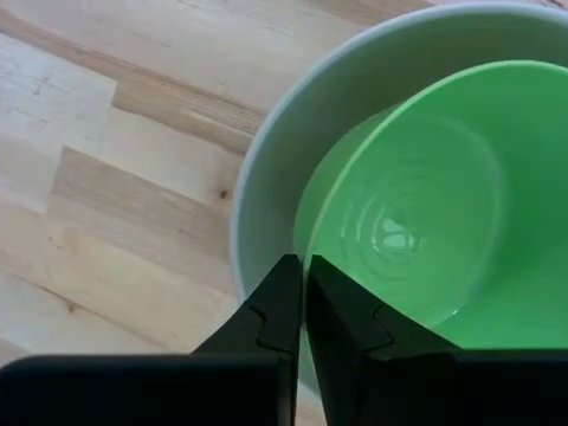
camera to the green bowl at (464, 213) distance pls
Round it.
Roughly 0.16 metres
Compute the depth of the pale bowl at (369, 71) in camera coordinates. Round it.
Roughly 0.16 metres
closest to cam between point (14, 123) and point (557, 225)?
Point (557, 225)
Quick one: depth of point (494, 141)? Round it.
Roughly 0.15 metres
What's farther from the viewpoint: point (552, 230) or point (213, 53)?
Point (213, 53)
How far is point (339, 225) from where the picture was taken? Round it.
Roughly 0.15 metres
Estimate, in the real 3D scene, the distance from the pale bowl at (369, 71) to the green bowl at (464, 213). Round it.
Roughly 0.07 metres
